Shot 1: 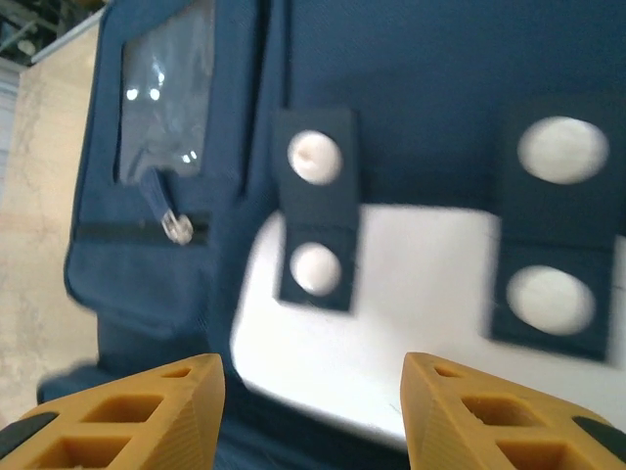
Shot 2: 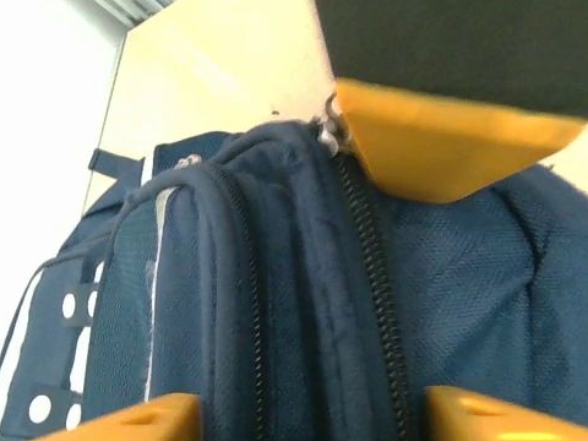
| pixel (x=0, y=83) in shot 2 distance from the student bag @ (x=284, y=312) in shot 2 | 0.577 metres |
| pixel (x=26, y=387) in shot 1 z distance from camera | 0.457 metres |
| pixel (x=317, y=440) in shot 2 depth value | 0.081 metres |
